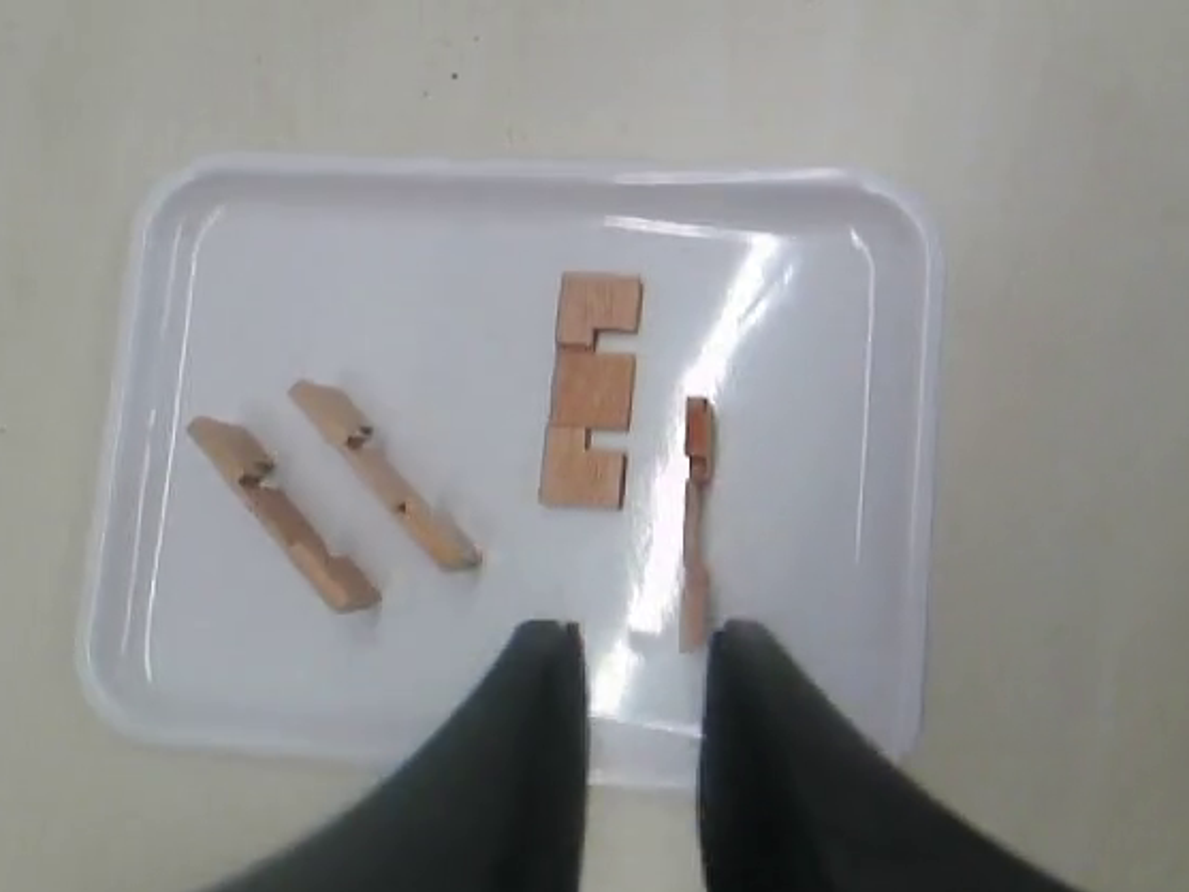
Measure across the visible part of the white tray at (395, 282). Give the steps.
Physical span ≈ 26.6 cm
Edges: (105, 450), (930, 486)
Apparent span = √((930 − 105)² + (486 − 450)²) = 826 px
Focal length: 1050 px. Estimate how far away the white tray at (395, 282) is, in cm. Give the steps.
Distance from the camera = focal length × physical span ÷ apparent span = 1050 × 26.6 ÷ 826 = 33.8 cm
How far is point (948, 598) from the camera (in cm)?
30.7
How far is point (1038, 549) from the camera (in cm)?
30.5
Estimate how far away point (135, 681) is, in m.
0.344
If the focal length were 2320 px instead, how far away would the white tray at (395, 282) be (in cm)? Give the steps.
Distance from the camera = focal length × physical span ÷ apparent span = 2320 × 26.6 ÷ 826 = 74.7 cm
